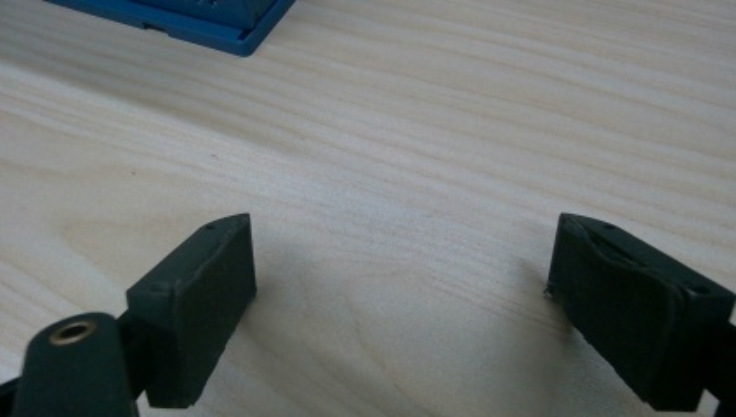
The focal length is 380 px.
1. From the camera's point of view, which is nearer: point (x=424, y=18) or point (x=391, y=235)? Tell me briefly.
I'd say point (x=391, y=235).
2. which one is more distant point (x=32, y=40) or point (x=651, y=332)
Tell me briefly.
Farther: point (x=32, y=40)
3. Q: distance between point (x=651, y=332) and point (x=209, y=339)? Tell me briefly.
Roughly 75 mm.
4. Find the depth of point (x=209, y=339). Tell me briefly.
Maybe 69 mm.
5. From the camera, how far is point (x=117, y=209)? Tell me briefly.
Estimated at 115 mm.
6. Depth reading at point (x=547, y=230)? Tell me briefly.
Point (x=547, y=230) sits about 109 mm away.
